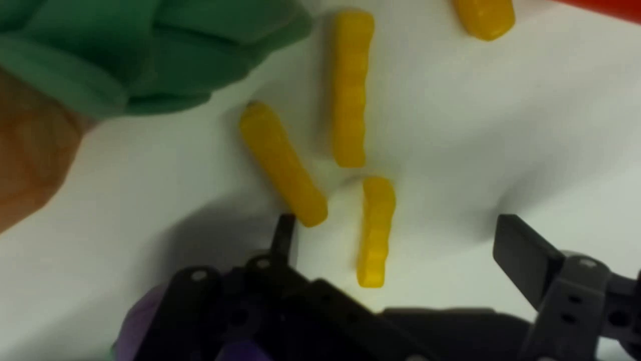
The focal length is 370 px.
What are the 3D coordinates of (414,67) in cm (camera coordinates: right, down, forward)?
(3.3, -4.1, 13.1)

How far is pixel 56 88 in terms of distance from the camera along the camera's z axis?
0.08 m

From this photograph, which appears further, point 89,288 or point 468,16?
point 89,288

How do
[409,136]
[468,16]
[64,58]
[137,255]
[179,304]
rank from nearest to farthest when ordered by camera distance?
[64,58]
[179,304]
[468,16]
[409,136]
[137,255]

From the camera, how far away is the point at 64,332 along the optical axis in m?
0.18

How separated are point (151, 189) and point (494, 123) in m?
0.14

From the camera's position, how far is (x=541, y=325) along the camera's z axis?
80 mm

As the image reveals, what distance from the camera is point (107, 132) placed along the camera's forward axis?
0.14 metres

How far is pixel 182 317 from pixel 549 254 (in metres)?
0.12

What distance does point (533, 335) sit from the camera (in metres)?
0.08

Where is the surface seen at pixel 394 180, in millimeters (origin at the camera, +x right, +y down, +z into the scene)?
(31, -1, 153)

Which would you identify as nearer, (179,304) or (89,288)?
(179,304)

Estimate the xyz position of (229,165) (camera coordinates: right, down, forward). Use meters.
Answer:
(-0.037, -0.007, 0.145)

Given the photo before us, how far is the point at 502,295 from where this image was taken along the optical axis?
0.624 feet

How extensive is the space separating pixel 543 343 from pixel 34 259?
19.3 centimetres

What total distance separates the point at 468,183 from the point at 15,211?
0.504 feet

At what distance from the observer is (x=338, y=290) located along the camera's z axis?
0.10 metres

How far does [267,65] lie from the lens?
0.417ft

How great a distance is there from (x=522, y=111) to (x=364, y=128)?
2.47 inches

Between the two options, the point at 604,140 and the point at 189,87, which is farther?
the point at 604,140

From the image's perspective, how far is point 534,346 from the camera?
7.4 centimetres

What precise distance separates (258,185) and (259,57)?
0.06m

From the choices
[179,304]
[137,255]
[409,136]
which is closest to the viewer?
[179,304]
